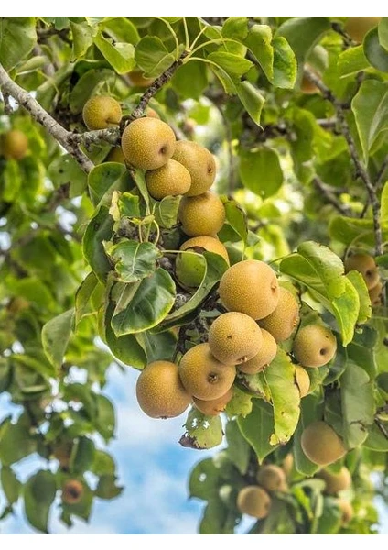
The tree branch located at column 354, row 158 and the round brown pear located at column 250, row 289: which one is nearer to the camera?
A. the tree branch
B. the round brown pear
B
Tell me the distance from the viewpoint to the green leaf located at column 283, row 397.
A. 1.45 m
B. 3.17 m
A
What distance separates the small unripe pear located at column 147, row 143 from the camera?
A. 3.02 m
B. 6.41 m
C. 1.42 m
D. 13.62 m
C
